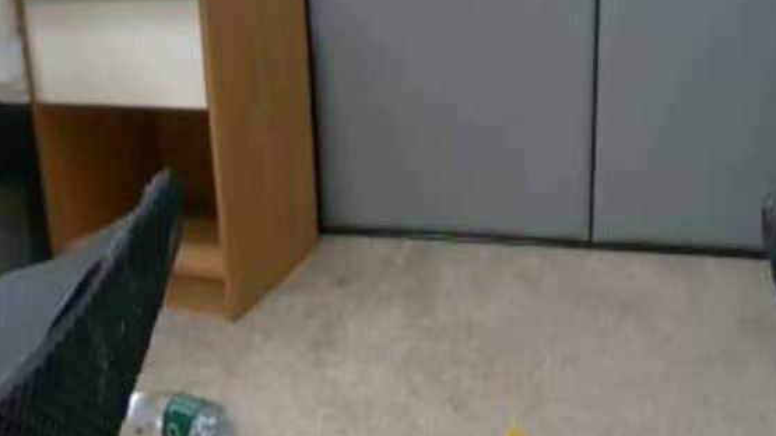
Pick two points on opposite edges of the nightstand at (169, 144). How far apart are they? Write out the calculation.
Real size ~ 46.5 cm
Opposite edges: (39, 152), (312, 136)
Size in the image = sqrt((312 - 39)**2 + (152 - 136)**2) = 273 px
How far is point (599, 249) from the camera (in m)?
1.322
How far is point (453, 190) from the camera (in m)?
1.352
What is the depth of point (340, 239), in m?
1.403
